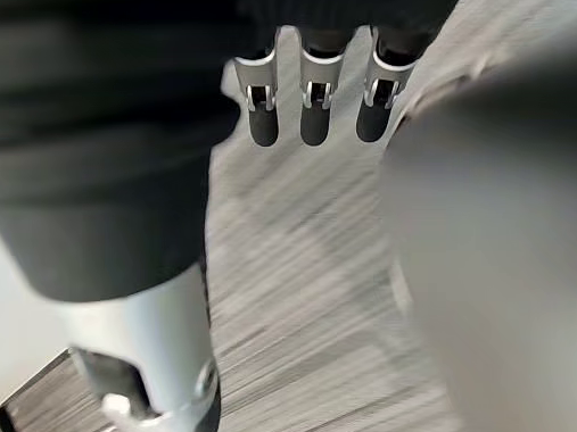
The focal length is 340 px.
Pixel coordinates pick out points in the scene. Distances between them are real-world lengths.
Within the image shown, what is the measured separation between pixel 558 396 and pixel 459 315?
2.9 centimetres

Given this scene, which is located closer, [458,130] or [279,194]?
[458,130]

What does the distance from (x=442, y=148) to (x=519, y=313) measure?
52mm

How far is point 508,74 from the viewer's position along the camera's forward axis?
9.4 cm

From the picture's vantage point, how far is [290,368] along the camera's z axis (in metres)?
0.786

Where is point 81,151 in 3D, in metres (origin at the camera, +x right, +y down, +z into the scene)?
(-0.031, -0.010, 0.052)

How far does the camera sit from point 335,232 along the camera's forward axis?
2.254 feet

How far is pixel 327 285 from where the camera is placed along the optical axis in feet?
2.339

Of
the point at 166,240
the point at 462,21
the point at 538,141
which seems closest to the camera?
the point at 166,240

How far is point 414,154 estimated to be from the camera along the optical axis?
4.55 inches

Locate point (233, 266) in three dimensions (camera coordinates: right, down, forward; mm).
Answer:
(-130, 121, 814)

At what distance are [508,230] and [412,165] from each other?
0.122 feet

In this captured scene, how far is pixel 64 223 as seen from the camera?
0.194 ft

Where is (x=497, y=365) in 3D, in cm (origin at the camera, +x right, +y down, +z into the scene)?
(5.6, 4.0, 9.0)

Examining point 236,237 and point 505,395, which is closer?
point 505,395

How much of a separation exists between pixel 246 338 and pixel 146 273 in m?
0.817

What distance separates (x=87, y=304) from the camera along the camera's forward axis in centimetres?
6.8

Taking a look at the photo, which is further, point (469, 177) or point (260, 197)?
point (260, 197)

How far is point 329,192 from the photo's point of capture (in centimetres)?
67.9

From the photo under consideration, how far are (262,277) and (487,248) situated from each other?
2.331 ft

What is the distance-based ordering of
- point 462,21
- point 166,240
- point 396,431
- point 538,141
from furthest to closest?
point 396,431 > point 462,21 > point 538,141 > point 166,240

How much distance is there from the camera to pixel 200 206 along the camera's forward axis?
7.1cm
